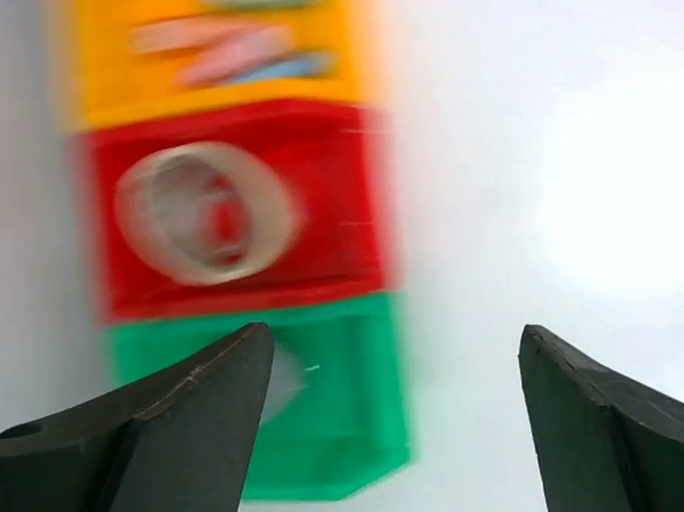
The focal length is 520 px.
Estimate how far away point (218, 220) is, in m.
0.339
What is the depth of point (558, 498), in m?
0.113
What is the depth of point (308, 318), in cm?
30.4
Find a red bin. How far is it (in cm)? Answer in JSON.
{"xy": [343, 190], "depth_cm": 34.0}
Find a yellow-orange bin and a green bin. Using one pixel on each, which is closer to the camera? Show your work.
Yellow-orange bin: at (210, 100), depth ≈ 29.5 cm
Green bin: at (343, 403), depth ≈ 38.2 cm
Comparison: 29.5 < 38.2
Closer to the camera: yellow-orange bin
